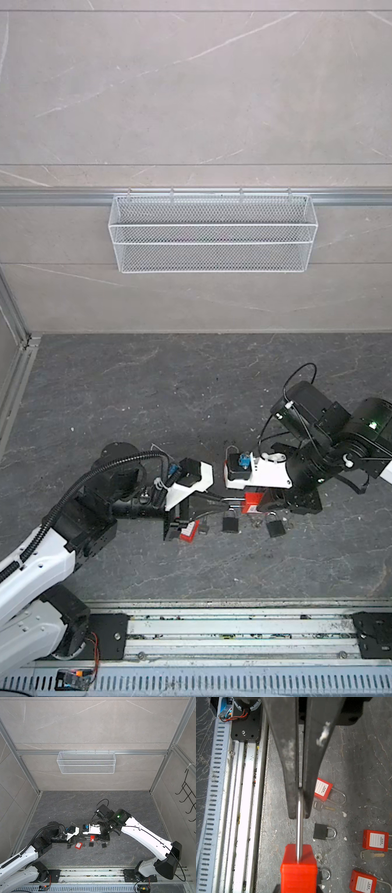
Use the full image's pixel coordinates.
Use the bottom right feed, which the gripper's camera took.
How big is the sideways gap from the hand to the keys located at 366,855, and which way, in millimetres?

right 158 mm

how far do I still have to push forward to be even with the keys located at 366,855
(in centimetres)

16.9 cm

